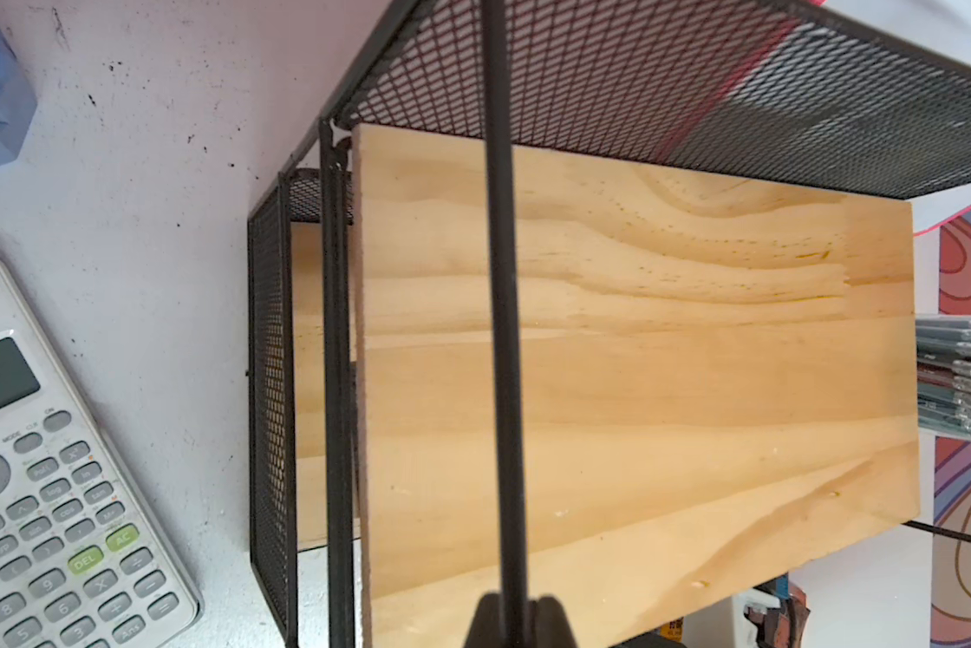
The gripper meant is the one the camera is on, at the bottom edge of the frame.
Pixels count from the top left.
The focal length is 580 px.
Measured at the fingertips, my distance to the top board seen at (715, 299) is 0.147 meters.
